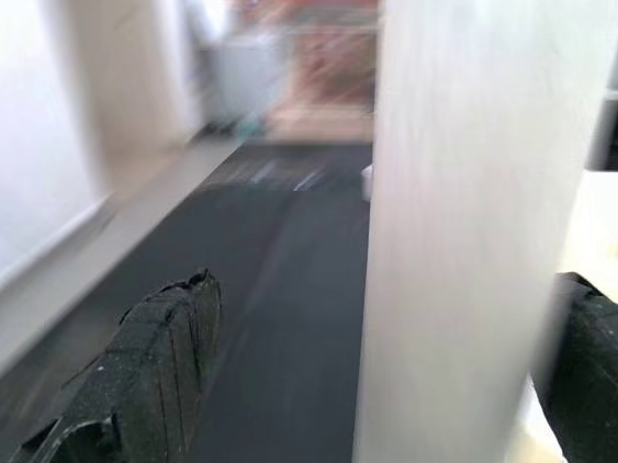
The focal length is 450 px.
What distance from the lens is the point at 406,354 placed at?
0.072m

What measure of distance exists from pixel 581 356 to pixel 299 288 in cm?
31.0

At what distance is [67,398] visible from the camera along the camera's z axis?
6.2 centimetres

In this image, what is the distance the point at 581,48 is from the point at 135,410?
0.075 metres

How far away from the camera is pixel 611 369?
66 mm

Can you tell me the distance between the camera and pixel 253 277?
0.396m

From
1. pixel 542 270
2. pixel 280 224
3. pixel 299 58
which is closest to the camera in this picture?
pixel 542 270

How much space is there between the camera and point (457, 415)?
0.072 meters

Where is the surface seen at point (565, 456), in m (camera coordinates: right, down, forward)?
(0.047, 0.041, 0.079)

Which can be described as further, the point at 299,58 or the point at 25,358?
the point at 299,58

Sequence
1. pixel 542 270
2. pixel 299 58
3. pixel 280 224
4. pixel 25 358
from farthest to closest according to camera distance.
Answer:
pixel 299 58
pixel 280 224
pixel 25 358
pixel 542 270

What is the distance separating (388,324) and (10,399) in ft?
0.966

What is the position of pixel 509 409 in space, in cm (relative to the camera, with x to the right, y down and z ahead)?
(3.2, 2.8, 6.8)

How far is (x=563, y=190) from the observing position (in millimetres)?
60

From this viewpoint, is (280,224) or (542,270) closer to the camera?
(542,270)

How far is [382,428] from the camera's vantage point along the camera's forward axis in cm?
7.9

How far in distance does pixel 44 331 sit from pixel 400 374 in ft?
1.119

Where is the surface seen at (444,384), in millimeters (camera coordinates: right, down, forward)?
(22, 25, 71)

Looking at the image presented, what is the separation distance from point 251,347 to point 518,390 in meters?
0.259

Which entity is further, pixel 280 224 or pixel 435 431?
pixel 280 224

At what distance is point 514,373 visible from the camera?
0.221ft

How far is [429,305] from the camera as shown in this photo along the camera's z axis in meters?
0.068

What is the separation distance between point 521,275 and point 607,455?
0.032 meters
